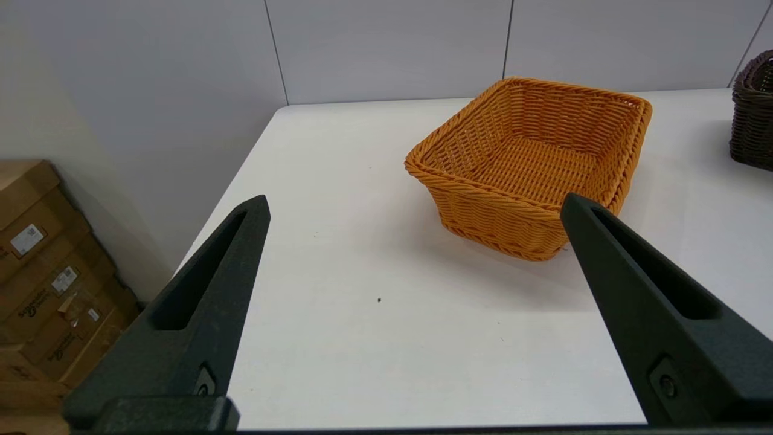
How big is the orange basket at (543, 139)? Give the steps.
Physical size ~ 20.2 cm
Opposite edges: (431, 133), (627, 192)
Size in the image = sqrt((627 - 431)**2 + (192 - 133)**2) = 205 px
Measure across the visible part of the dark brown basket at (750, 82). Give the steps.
Physical size ~ 14.4 cm
Opposite edges: (751, 60), (751, 165)
Size in the image = 165 - 60 = 105 px
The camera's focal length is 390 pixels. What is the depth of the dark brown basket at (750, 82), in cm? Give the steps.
Depth = focal length * physical size / size in the image = 390 * 14.4 / 105 = 53.5 cm
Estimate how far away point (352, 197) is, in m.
0.494
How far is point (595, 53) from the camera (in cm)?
65.9
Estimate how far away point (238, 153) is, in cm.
79.6
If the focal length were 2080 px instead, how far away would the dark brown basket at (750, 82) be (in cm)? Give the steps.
Depth = focal length * physical size / size in the image = 2080 * 14.4 / 105 = 285.3 cm
